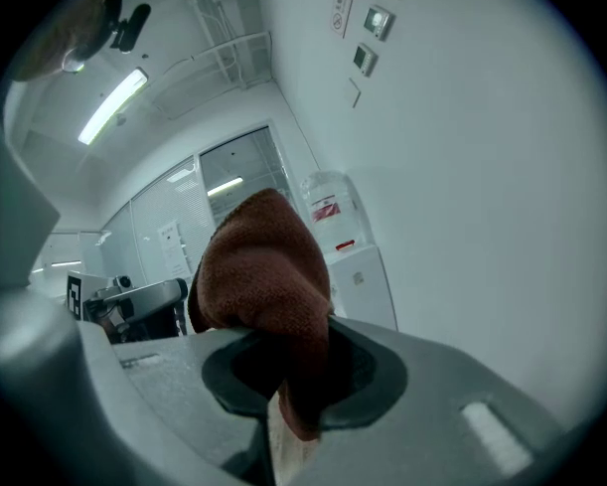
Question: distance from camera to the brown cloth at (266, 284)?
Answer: 8.3 cm

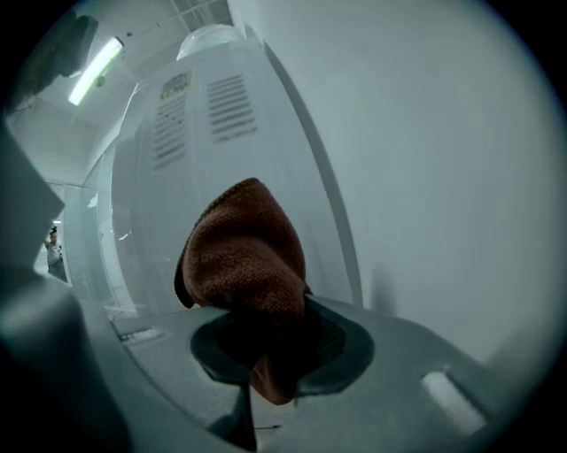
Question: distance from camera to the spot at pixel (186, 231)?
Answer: 11.1 cm

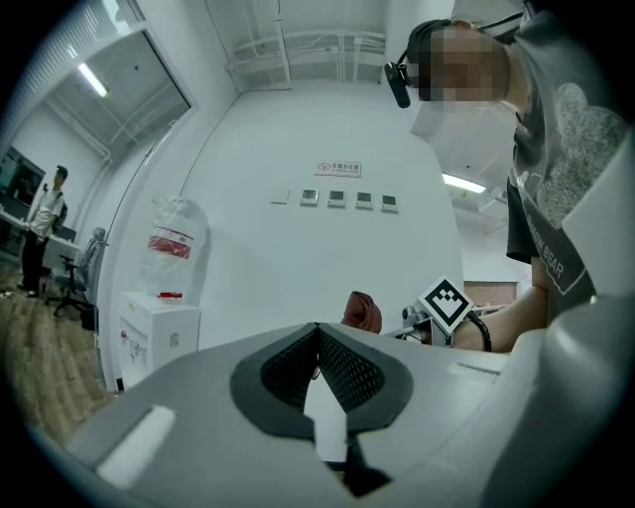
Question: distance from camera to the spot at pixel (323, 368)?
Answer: 9.3 cm

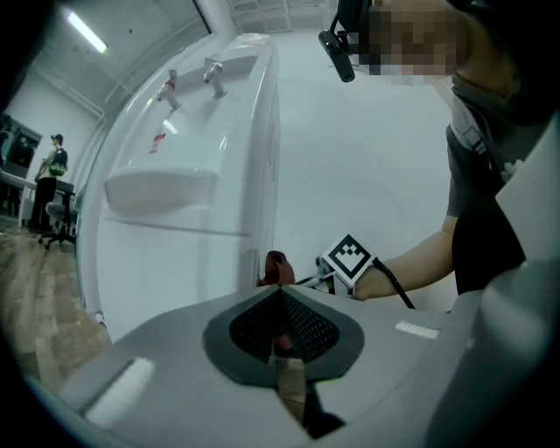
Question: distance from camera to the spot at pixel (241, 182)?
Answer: 11.7 cm

